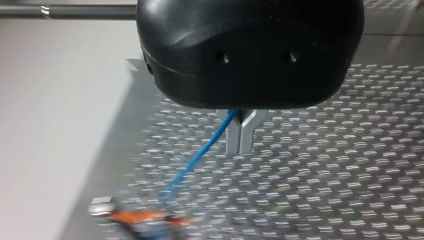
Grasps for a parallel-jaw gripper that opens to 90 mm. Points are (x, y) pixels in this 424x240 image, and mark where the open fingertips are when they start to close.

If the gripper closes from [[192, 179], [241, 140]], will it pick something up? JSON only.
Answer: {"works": false, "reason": "misses"}

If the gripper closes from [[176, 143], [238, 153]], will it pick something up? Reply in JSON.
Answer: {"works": false, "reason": "slips"}

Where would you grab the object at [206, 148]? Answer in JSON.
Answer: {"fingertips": [[181, 168], [229, 130]]}

